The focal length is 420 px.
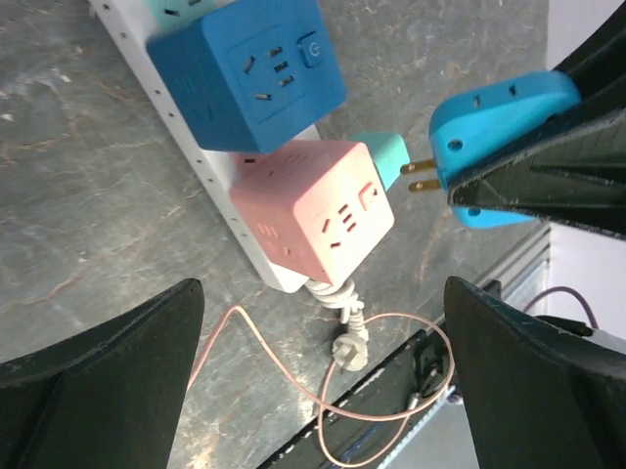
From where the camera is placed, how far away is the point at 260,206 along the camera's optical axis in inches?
8.80

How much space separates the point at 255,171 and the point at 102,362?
175 mm

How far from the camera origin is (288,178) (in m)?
0.223

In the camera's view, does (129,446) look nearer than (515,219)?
Yes

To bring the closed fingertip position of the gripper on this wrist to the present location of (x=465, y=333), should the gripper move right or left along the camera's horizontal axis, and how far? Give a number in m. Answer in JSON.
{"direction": "right", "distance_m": 0.042}

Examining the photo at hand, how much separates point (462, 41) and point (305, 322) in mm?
329

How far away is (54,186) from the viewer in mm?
211

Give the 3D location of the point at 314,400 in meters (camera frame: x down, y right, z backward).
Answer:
(0.144, 0.002, -0.366)

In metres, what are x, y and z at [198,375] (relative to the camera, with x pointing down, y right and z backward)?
(0.095, -0.077, -0.285)

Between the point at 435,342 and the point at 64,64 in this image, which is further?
the point at 435,342

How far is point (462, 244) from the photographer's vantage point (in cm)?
50.4

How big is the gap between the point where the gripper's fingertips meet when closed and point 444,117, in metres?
0.080

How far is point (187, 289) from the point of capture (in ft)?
0.438

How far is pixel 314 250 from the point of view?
0.214m

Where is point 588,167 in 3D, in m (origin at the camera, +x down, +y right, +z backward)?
(-0.025, 0.101, -0.150)

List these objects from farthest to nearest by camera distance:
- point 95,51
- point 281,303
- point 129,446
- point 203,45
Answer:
point 281,303 > point 95,51 > point 203,45 > point 129,446

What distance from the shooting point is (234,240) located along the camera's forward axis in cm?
28.7

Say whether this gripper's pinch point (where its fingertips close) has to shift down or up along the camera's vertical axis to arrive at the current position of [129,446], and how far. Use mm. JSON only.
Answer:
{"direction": "down", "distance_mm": 28}

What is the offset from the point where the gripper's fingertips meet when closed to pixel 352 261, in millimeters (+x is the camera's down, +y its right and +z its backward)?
(-4, 19, -86)

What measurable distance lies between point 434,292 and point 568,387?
421 millimetres

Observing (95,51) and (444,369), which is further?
(444,369)

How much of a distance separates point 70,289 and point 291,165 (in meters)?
0.133

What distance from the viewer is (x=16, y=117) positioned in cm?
19.6

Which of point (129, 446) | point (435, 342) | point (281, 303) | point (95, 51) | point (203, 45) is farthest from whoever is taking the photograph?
point (435, 342)

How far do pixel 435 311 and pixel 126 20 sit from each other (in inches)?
16.46

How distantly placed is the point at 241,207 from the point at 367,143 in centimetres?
9.0

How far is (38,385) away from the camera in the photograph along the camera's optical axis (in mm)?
66
